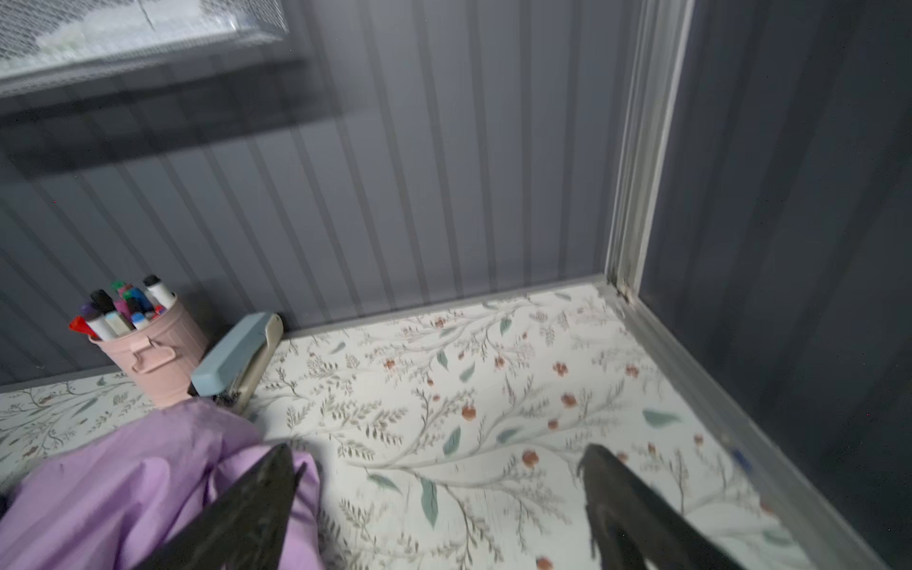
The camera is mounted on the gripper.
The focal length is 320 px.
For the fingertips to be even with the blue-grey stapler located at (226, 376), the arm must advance 9 inches.
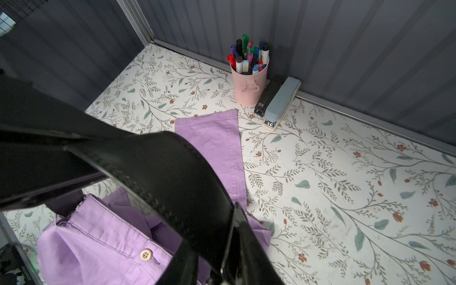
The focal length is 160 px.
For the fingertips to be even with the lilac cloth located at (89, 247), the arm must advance 3 inches.
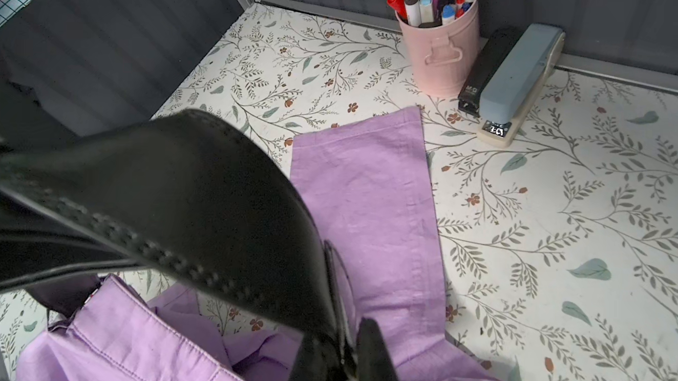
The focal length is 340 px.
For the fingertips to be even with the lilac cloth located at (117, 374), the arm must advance 3 inches.
